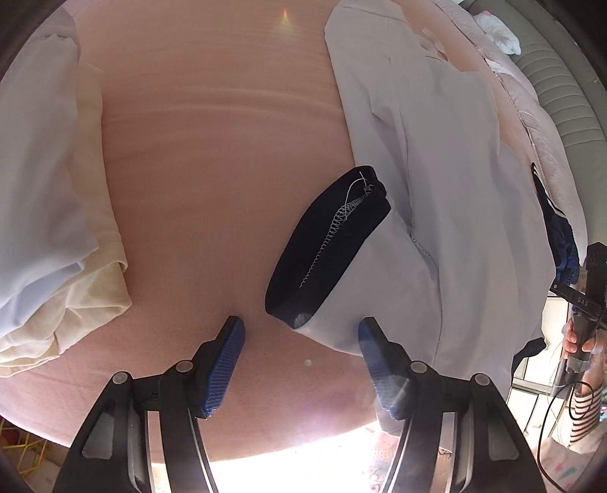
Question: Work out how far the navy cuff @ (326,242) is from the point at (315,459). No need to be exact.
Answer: 16 cm

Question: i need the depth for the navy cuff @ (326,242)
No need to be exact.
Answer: 12 cm

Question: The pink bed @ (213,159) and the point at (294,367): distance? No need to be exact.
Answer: 13 cm

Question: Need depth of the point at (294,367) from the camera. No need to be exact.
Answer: 12 cm

